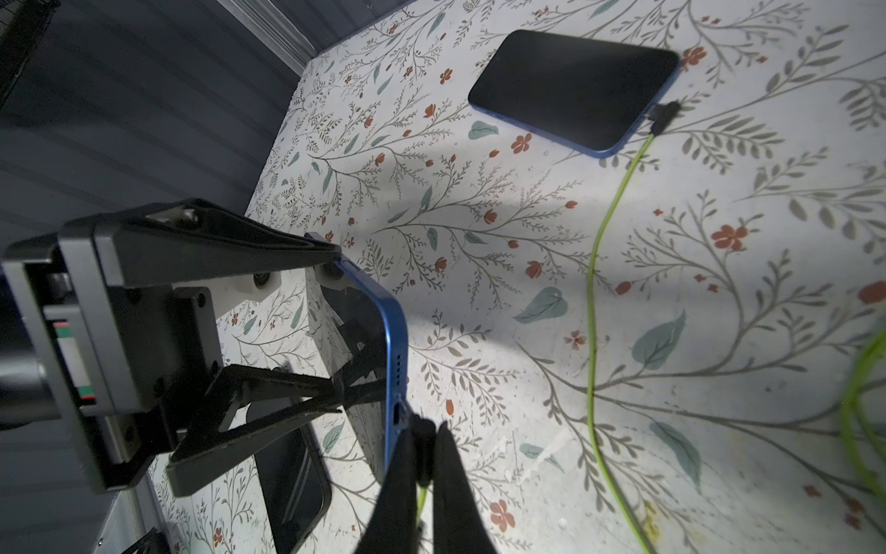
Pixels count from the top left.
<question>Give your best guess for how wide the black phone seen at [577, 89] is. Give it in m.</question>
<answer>0.078</answer>
